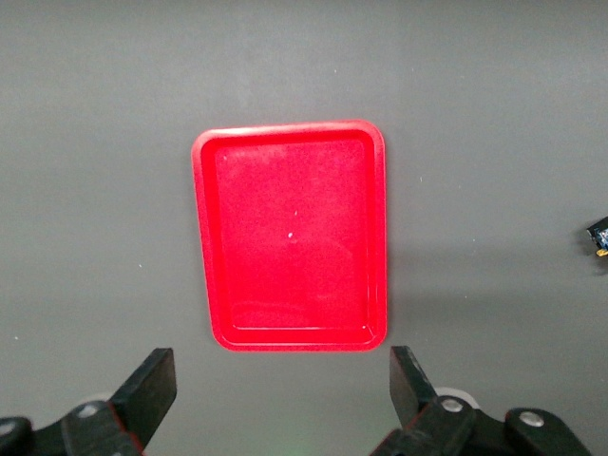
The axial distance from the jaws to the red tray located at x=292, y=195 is 0.382 m.
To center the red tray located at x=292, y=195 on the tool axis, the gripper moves 0.012 m to the left and 0.083 m up.
